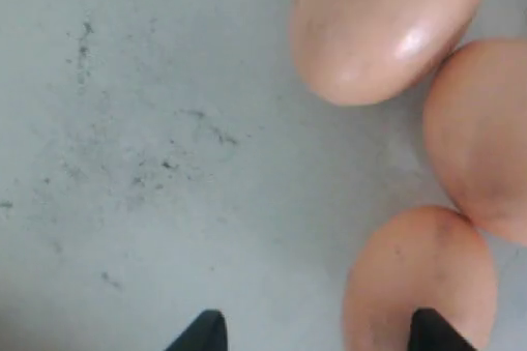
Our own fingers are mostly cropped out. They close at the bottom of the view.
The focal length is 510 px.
Query: Gripper-frame vertical error to the brown egg at x=520, y=138?
Result: up 4.6 centimetres
Query: Am I to the right of the brown egg at x=520, y=138, meaning I should slide left?
Result: no
Query: Sideways and up-down adjustment to point the claw at the smooth orange-brown oval egg at x=366, y=40?
Result: right 1.1 centimetres; up 6.7 centimetres
Query: Work out how far the smooth orange-brown oval egg at x=366, y=40 is from the camera's viewpoint.
Result: approx. 12.0 centimetres
Query: Robot, how far forward along the approach axis is the brown egg at x=520, y=138 from your fingertips?
Result: approx. 1.5 centimetres
